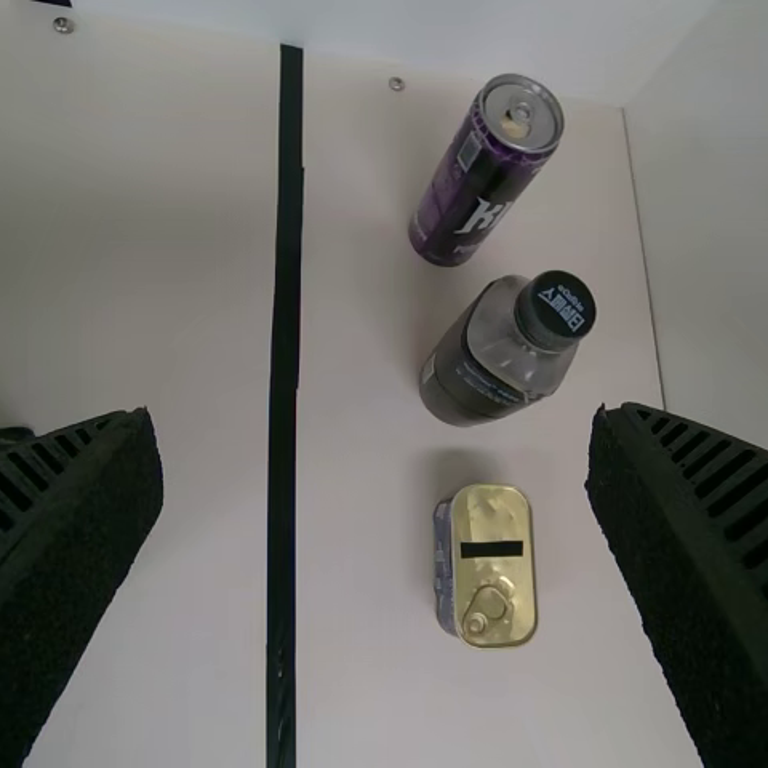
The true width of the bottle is seven centimetres.
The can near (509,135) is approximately five centimetres in width.
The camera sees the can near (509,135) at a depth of thirty-seven centimetres.
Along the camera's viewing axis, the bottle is thirty-five centimetres out.
